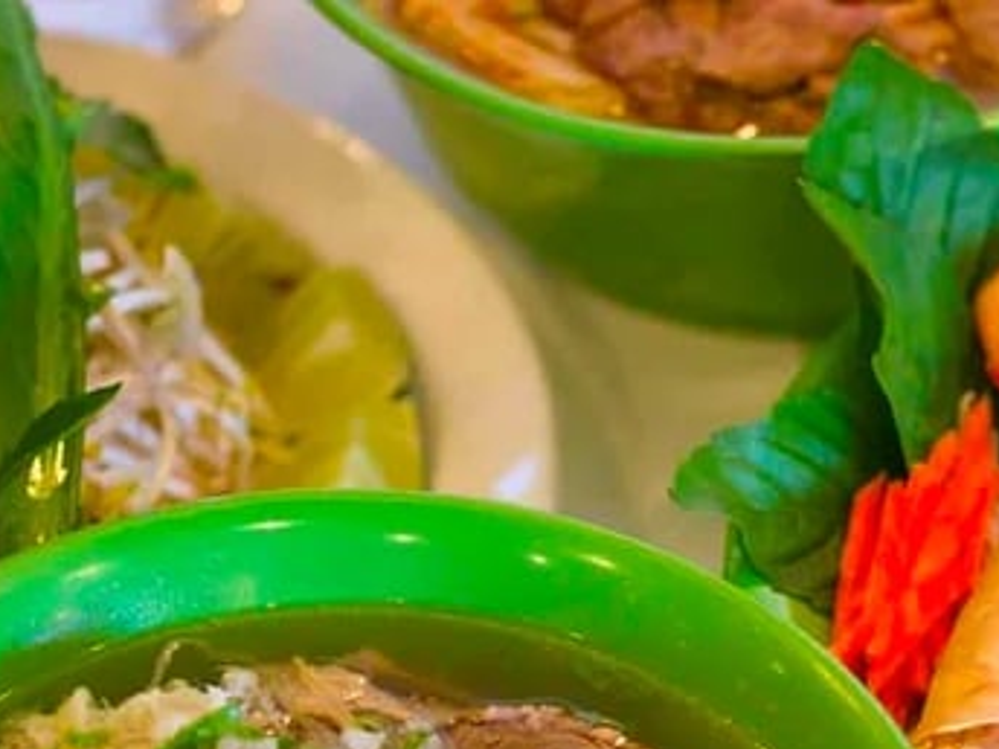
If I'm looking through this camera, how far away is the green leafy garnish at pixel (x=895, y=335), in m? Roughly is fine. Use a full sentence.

Relative to the camera, the green leafy garnish at pixel (x=895, y=335) sits at a depth of 0.72 m.

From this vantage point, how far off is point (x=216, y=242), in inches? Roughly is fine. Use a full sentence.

The distance between the lens and point (x=216, y=242) is 32 in.

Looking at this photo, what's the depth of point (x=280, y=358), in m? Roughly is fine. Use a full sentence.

The range from the camera to point (x=280, y=358) is 0.78 m.

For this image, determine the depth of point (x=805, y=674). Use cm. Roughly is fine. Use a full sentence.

Measured from the camera, point (x=805, y=674) is 55 cm away.

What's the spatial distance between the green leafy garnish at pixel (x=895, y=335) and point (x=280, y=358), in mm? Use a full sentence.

Going straight from the green leafy garnish at pixel (x=895, y=335) to point (x=280, y=358) covers 155 mm.

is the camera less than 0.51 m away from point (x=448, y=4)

no

